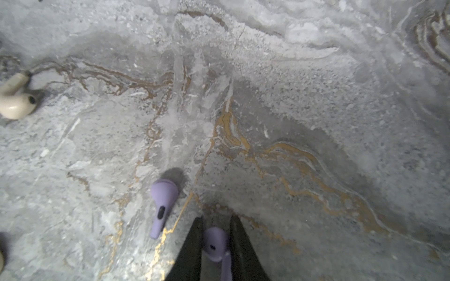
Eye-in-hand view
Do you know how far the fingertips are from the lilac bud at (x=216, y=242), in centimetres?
1.0 centimetres
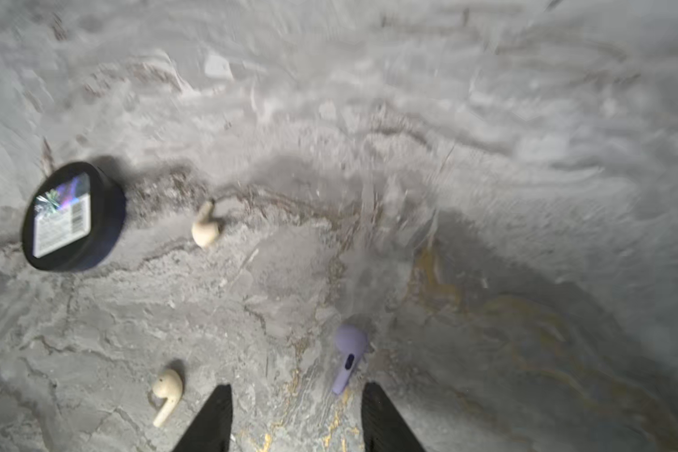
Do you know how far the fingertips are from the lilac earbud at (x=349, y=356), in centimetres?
6.1 centimetres
